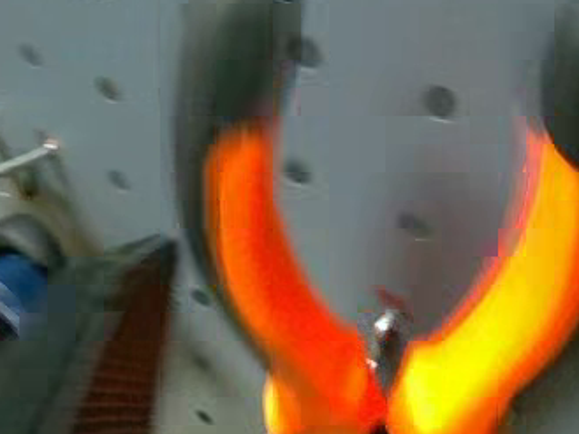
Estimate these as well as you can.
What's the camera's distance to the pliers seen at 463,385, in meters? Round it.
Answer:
0.10 m
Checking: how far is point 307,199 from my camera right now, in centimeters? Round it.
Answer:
14 cm
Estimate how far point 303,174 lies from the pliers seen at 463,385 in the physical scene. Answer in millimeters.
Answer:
54 mm
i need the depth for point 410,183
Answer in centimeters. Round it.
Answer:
12 cm
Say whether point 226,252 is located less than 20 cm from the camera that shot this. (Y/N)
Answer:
Y
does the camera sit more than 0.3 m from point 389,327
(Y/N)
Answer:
N
